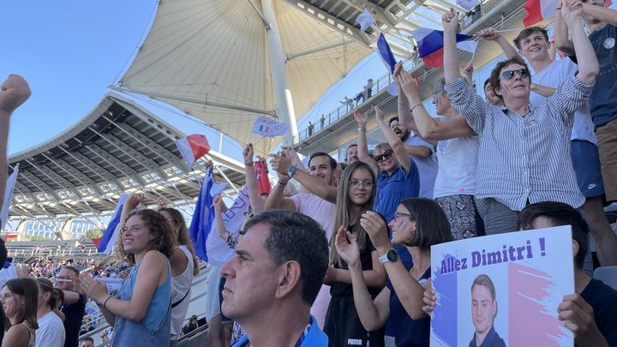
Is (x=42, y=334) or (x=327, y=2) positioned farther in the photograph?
(x=327, y=2)

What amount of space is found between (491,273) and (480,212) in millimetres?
1237

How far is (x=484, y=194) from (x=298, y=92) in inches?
1011

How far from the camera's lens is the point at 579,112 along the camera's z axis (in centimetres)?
299

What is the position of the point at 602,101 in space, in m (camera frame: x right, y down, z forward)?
(1.75, -0.43, 2.85)

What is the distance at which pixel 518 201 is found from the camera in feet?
7.72

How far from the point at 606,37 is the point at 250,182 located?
2.76 metres

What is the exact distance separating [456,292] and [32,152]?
38715mm

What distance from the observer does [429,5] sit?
61.2ft

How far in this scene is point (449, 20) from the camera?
120 inches

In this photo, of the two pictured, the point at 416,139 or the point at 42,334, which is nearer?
the point at 42,334

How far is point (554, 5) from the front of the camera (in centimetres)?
416

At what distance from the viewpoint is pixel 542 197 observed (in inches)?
91.0

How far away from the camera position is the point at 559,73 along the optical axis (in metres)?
3.48

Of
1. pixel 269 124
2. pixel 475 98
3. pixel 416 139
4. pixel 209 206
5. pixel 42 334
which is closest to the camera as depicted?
pixel 475 98

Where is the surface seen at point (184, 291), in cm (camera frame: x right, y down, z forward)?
(-84, 80, 324)

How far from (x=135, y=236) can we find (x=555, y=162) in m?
2.43

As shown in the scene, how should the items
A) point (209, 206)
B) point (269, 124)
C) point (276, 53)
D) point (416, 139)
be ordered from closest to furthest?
point (416, 139)
point (209, 206)
point (269, 124)
point (276, 53)

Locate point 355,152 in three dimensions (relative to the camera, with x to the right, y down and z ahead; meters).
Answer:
(0.47, -0.21, 4.85)

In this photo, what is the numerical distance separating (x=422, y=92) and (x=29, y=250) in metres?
39.2

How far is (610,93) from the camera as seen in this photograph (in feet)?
9.21

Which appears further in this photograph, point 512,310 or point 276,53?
point 276,53

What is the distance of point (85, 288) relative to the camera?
2762mm
